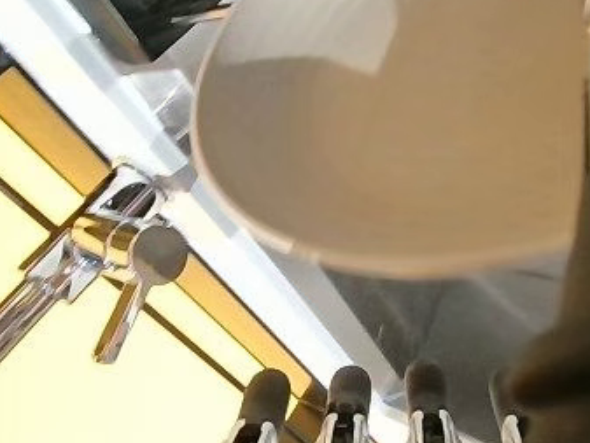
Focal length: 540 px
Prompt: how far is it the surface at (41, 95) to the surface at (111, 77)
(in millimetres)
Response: 63

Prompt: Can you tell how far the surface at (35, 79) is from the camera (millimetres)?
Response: 391

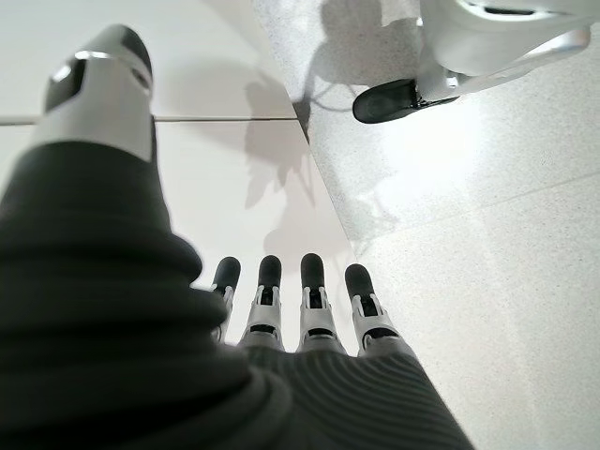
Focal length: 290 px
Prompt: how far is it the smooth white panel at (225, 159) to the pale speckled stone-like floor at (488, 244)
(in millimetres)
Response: 576

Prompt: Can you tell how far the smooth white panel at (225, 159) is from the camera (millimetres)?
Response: 246

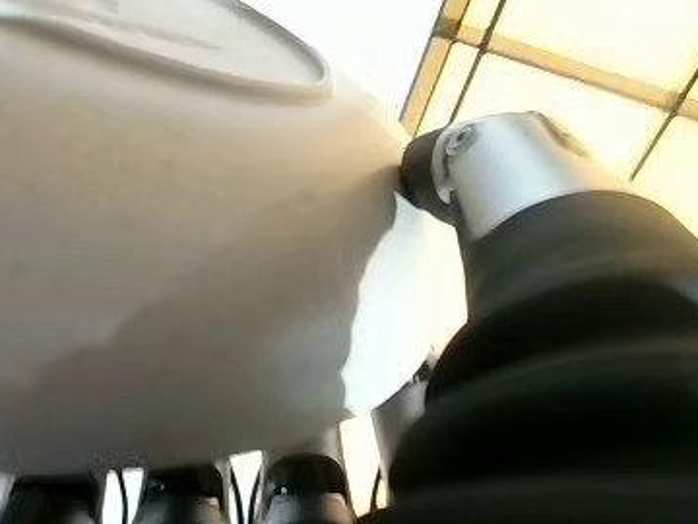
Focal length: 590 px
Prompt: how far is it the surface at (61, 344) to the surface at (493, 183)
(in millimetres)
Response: 61

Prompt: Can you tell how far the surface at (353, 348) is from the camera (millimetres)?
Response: 104

